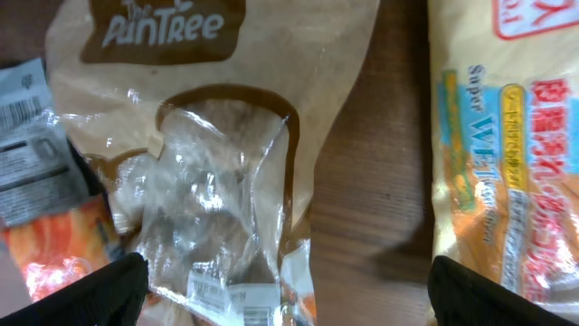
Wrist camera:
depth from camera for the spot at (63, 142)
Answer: 0.179 m.
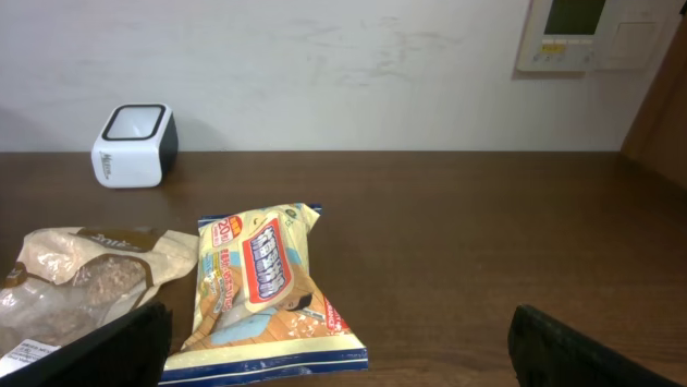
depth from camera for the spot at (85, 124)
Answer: 0.585 m.
